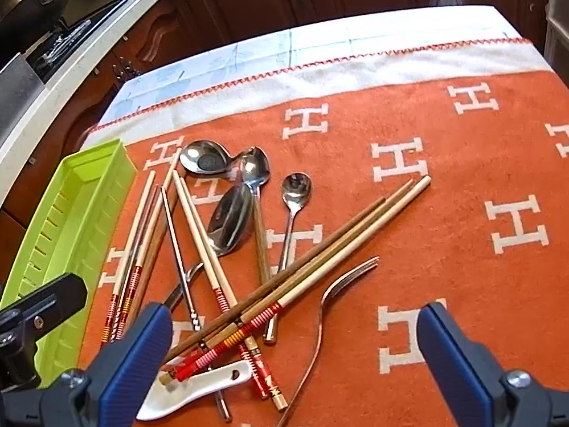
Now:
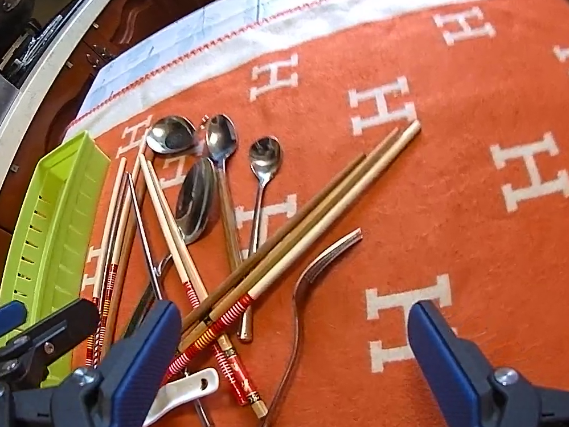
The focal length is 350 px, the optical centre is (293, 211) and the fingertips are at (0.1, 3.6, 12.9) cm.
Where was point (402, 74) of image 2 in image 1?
[418, 135]
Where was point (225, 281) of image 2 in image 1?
[256, 291]
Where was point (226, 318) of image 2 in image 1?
[256, 322]
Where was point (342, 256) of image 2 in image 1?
[359, 278]
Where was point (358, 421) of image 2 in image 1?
[367, 414]
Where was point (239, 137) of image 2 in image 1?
[272, 169]
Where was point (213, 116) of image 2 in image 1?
[251, 148]
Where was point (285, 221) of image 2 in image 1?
[312, 246]
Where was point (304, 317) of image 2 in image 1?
[325, 325]
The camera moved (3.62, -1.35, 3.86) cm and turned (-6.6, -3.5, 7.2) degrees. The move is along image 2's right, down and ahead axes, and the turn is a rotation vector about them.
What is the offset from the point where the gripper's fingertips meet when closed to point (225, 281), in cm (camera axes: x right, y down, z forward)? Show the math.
In image 1: (256, 291)
Lens distortion: small
Corrected for the turn = (256, 291) rotated by (6.6, 3.5, -7.2) degrees = (286, 252)
Disparity in x = 286 - 225 = 61 px
Pixels from centre = 286 - 293 = -7 px
Depth = (focal length × move right - pixels from centre × move ahead) / disparity = (350 × 3.62 - (-7) × 3.86) / 61 = (1267 - (-27.02)) / 61 = 1294.02 / 61 = 21.2 cm
Right of the camera ≈ -4.3 cm
Down from the camera ≈ 4.4 cm
Offset = (right, down, depth) - fingertips = (-4.3, 4.4, 21.2) - (0.1, 3.6, 12.9) = (-4.4, 0.8, 8.3) cm
If I closed now, would that point be between the fingertips? no
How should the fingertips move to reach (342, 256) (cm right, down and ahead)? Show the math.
In image 1: (359, 278)
Lens distortion: small
Corrected for the turn = (359, 278) rotated by (6.6, 3.5, -7.2) degrees = (386, 228)
Disparity in x = 386 - 342 = 44 px
Pixels from centre = 386 - 293 = 93 px
Depth = (focal length × move right - pixels from centre × move ahead) / disparity = (350 × 3.62 - 93 × 3.86) / 44 = (1267 - 358.98) / 44 = 908.02 / 44 = 20.6 cm
Right of the camera = (x - centre x) × depth / focal length = (342 - 293) × 20.6 / 350 = 2.9 cm
Down from the camera = (y - centre y) × depth / focal length = (256 - 211) × 20.6 / 350 = 2.6 cm
Offset = (right, down, depth) - fingertips = (2.9, 2.6, 20.6) - (0.1, 3.6, 12.9) = (2.8, -1.0, 7.7) cm
If I closed now, would that point be between the fingertips? no
